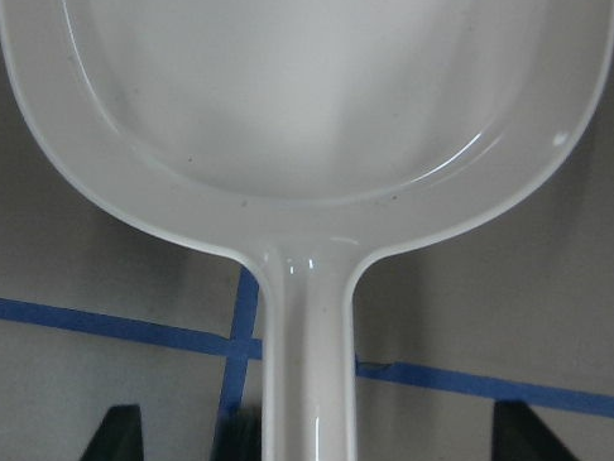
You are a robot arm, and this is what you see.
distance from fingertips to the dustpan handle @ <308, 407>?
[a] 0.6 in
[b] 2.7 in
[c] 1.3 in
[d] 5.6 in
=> c
